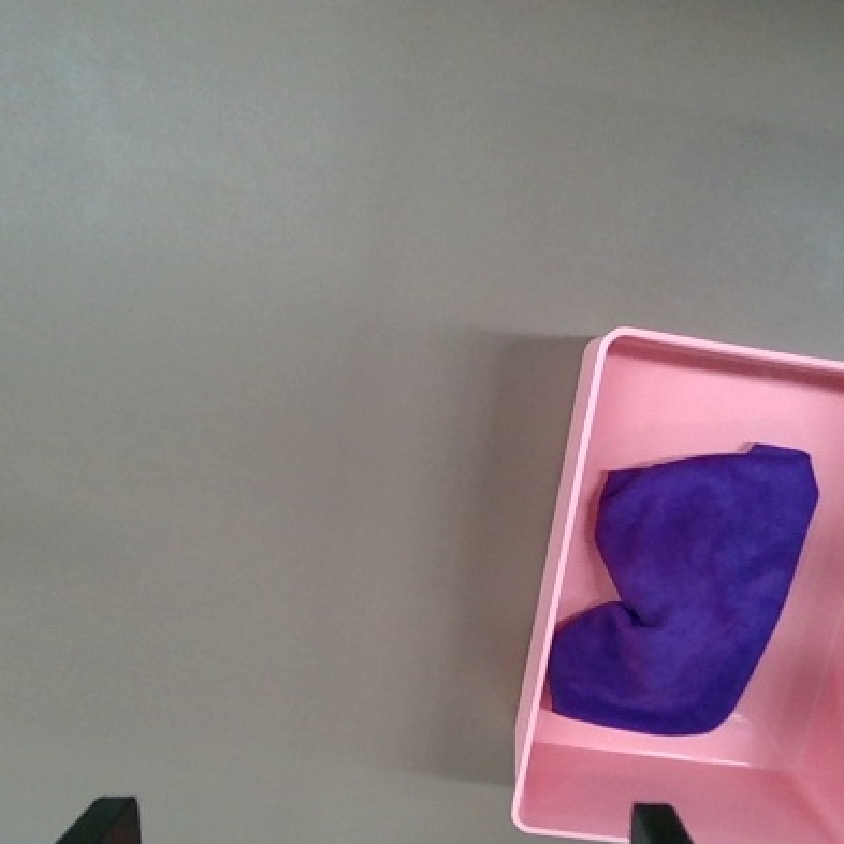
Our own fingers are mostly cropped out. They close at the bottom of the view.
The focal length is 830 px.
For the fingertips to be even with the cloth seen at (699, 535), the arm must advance 39.3 centimeters.
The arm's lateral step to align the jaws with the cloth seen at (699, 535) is 18.1 centimeters right.
